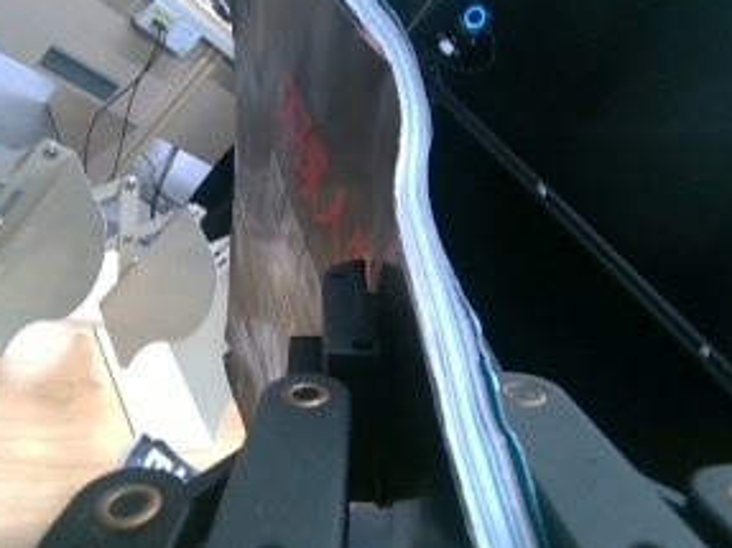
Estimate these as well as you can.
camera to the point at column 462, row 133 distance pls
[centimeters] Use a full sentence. The camera sees the point at column 462, row 133 at a depth of 151.9 cm.
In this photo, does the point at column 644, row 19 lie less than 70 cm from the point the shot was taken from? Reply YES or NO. NO
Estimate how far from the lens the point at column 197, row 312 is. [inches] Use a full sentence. The camera is separated from the point at column 197, row 312 by 16.7 in.
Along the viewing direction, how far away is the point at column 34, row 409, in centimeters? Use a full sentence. Measured from the camera, the point at column 34, row 409 is 38.2 cm away.
